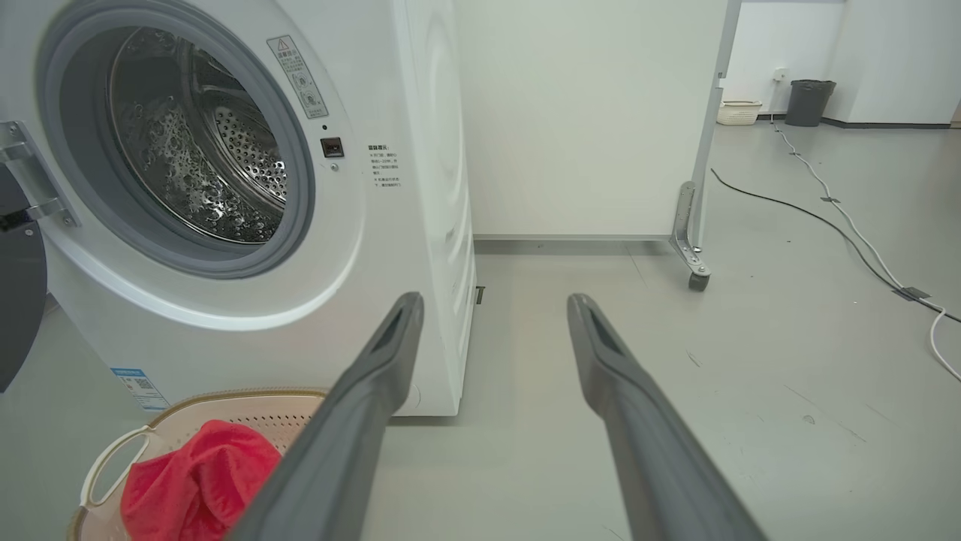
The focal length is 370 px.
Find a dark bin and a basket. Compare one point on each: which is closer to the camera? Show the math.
Dark bin: pixel (808, 102), depth ≈ 231.2 cm
Basket: pixel (226, 409), depth ≈ 52.4 cm
Depths: 52.4 < 231.2
Answer: basket
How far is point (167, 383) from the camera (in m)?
0.591
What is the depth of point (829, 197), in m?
1.335
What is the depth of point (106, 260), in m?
0.490
